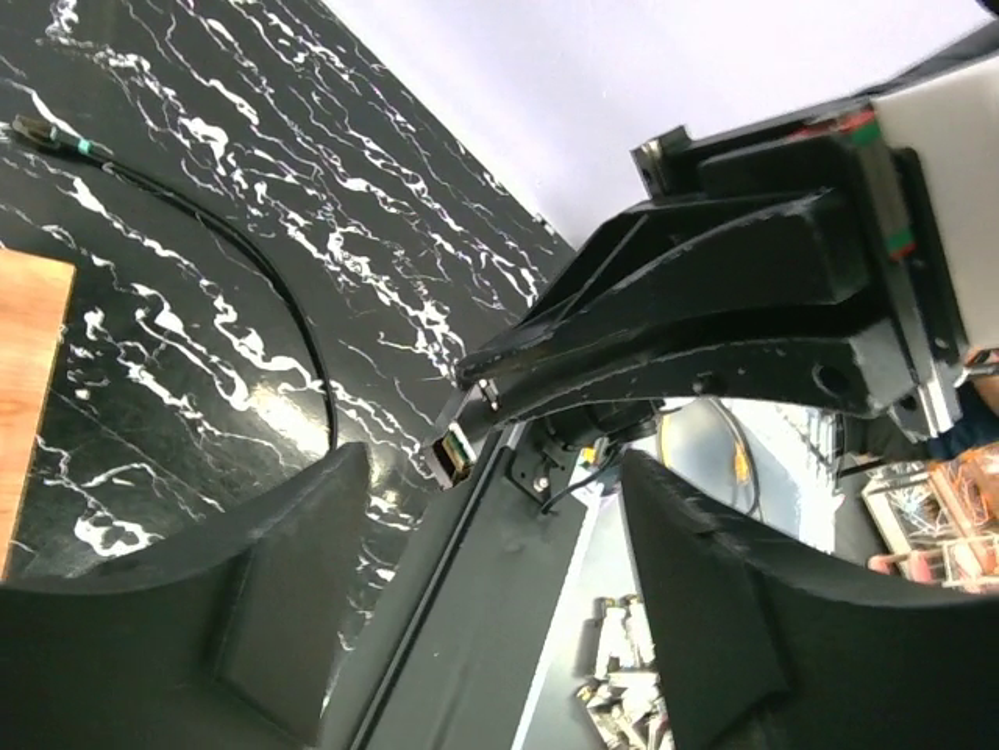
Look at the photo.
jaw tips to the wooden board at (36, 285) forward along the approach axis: 22 centimetres.
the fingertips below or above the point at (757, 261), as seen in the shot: Below.
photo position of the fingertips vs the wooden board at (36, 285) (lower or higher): Lower.
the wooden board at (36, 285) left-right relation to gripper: Left.
